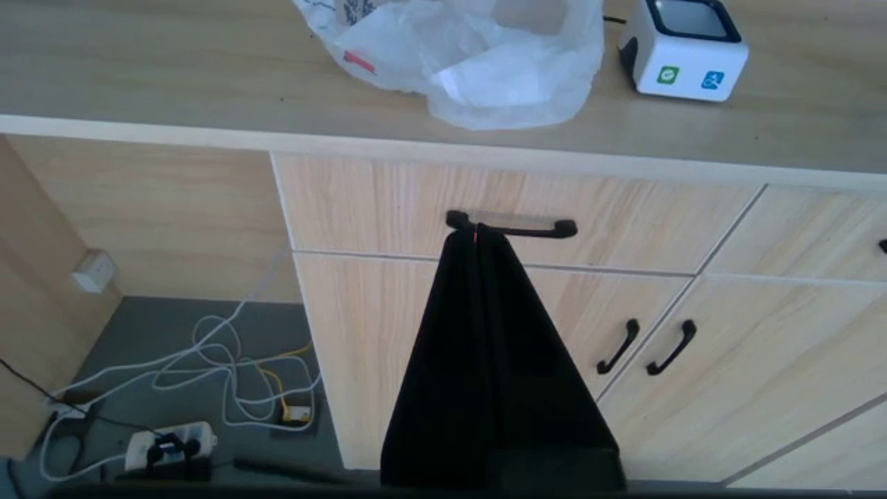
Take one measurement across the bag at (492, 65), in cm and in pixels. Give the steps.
Physical size ≈ 22.5 cm
Opposite edges: (338, 65), (600, 65)
Apparent size = 600 - 338 = 262 px
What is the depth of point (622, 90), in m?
0.469
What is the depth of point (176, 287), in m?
1.280
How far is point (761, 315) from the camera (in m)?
0.570
